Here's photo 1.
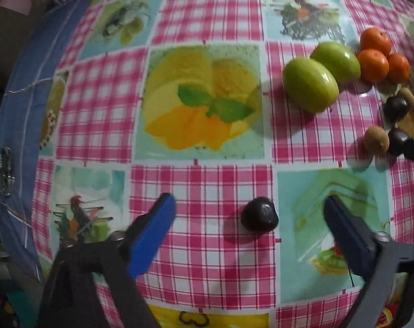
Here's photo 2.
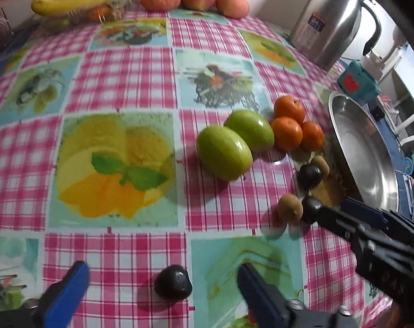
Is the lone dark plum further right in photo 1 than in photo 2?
yes
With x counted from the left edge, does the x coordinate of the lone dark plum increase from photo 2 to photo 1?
yes
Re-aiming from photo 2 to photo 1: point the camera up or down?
down
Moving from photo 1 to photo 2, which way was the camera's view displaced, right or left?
right
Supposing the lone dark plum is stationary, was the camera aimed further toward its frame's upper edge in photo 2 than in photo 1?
yes
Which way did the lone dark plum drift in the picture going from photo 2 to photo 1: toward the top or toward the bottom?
toward the top
